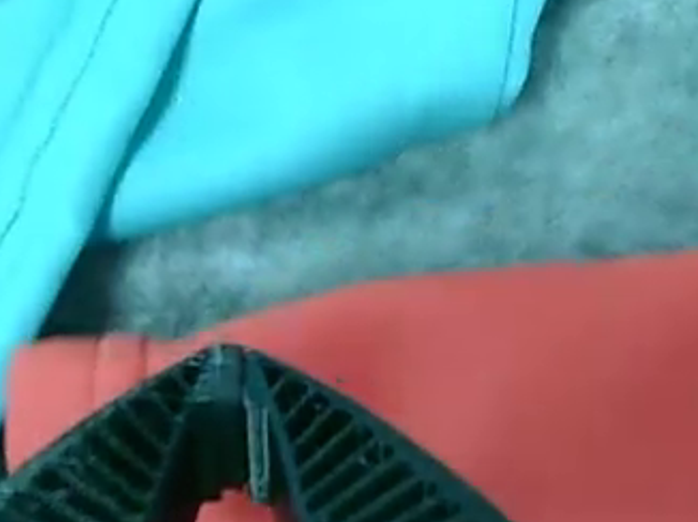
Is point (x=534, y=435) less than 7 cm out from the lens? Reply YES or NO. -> NO
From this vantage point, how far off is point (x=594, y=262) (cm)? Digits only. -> 15.2
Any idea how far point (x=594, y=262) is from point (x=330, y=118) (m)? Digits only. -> 0.047
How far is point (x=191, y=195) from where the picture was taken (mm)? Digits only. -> 145
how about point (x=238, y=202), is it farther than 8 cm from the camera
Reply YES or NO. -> YES
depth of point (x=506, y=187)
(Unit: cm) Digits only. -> 15.7
